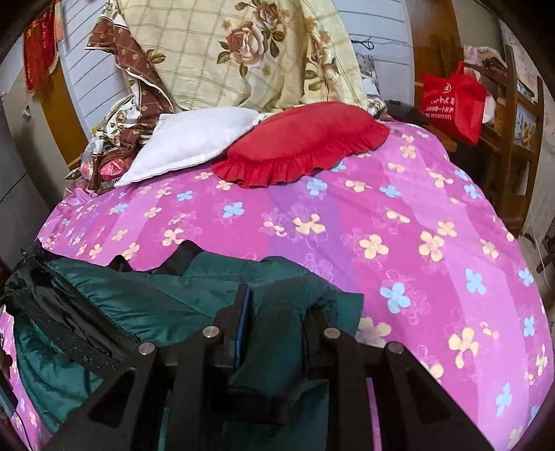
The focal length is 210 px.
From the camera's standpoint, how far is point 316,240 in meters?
0.269

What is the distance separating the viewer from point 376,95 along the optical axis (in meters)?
0.596

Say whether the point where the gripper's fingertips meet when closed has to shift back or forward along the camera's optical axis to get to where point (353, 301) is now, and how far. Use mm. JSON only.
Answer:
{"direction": "forward", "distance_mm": 21}

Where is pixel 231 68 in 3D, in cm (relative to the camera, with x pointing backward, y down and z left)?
(-57.0, -59.7, 12.8)

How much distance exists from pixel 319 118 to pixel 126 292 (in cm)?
46.9

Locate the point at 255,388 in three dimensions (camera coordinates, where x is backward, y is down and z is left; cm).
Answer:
(-6.1, 5.3, 0.4)

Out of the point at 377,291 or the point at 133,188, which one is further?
the point at 133,188

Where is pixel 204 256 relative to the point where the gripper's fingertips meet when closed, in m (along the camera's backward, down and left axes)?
(-0.100, -0.015, 0.072)

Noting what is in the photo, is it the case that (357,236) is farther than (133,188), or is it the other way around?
(133,188)

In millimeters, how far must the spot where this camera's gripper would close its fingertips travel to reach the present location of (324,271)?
124

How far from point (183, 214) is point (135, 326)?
0.245 meters

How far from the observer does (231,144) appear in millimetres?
430

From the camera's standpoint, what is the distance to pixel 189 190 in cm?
42.4

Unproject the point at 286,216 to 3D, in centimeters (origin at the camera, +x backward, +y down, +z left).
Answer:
(-31.0, -3.0, -2.7)

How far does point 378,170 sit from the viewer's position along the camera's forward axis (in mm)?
353

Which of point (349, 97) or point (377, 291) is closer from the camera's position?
point (377, 291)

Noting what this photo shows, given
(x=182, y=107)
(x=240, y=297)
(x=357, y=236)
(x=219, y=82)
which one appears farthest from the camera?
(x=182, y=107)

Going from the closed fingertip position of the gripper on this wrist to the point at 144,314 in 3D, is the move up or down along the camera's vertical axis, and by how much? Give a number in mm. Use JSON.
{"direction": "down", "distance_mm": 37}

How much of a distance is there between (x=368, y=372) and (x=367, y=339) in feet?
0.417

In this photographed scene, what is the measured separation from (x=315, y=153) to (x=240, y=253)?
242 mm

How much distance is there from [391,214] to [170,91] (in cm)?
84.4

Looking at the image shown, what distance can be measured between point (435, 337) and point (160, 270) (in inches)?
12.53

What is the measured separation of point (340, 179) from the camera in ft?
1.130

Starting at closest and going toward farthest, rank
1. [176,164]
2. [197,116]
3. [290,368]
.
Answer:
[290,368] → [176,164] → [197,116]

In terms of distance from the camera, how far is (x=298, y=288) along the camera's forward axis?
10.6 cm

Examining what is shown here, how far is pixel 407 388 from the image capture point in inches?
1.76

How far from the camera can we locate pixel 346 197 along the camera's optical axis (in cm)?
30.9
